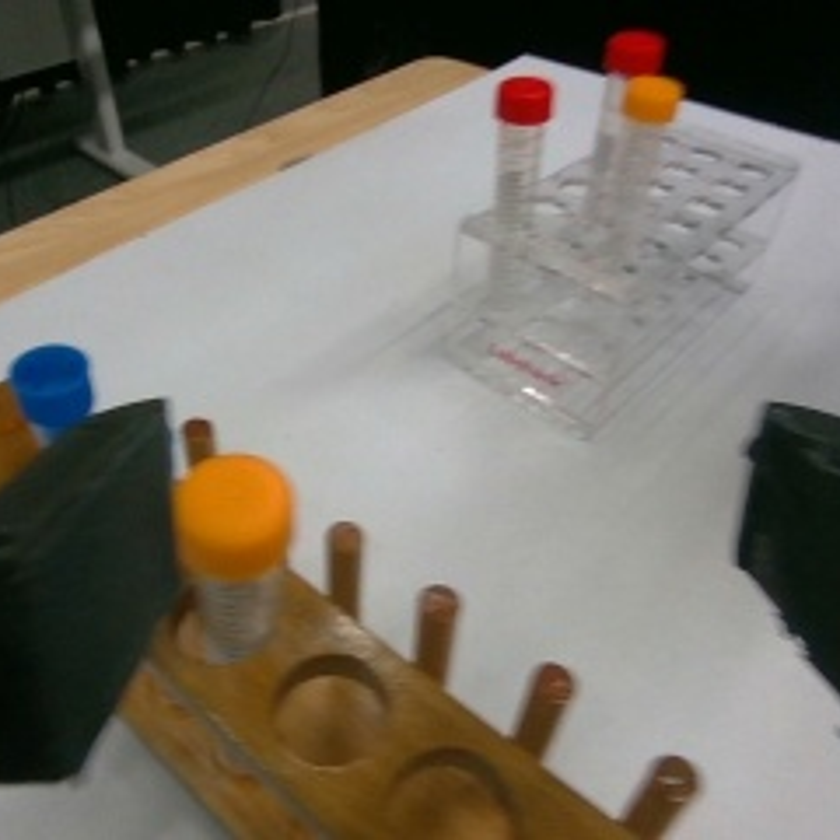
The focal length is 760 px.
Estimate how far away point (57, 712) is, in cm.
6.6
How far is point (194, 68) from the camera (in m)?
2.291
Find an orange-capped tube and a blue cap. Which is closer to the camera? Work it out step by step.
Orange-capped tube: pixel (236, 502), depth ~ 13.1 cm
Blue cap: pixel (50, 369), depth ~ 16.2 cm
Comparison: 13.1 < 16.2
Closer: orange-capped tube
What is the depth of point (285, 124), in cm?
59.1
